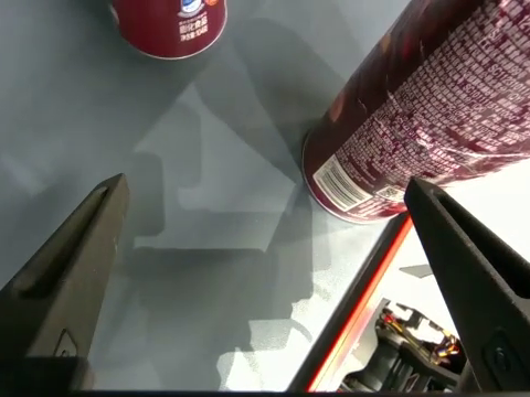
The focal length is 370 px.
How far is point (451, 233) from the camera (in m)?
0.101
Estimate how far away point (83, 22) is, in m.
0.211
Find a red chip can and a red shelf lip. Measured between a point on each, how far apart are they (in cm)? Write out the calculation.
Red chip can: at (170, 28), depth ≈ 18.1 cm
Red shelf lip: at (357, 321), depth ≈ 18.9 cm
Gap across the image ≈ 17.7 cm
Depth gap = 18.9 - 18.1 = 0.8 cm
Distance = sqrt(gap across the image^2 + depth gap^2) = sqrt(17.7^2 + 0.8^2) = 17.7 cm
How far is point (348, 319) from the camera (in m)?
0.188
